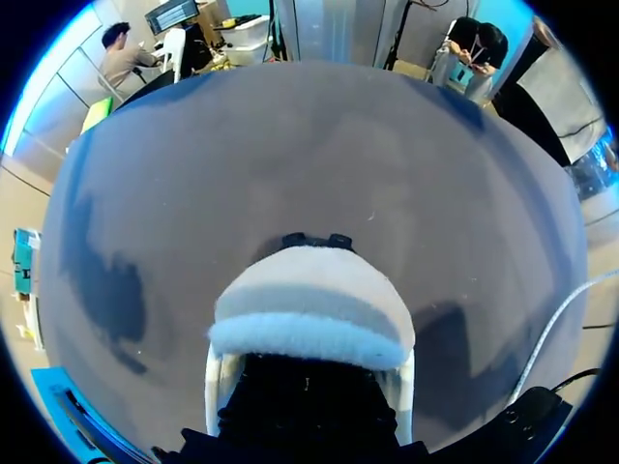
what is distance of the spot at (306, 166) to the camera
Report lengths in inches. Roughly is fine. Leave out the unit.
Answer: 7
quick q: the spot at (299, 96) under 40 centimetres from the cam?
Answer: Yes
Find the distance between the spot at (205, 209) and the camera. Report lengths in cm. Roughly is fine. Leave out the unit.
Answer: 16
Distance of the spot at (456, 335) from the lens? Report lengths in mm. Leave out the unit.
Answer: 129
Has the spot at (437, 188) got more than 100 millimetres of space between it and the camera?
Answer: Yes
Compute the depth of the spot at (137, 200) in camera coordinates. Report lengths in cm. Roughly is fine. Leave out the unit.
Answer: 17
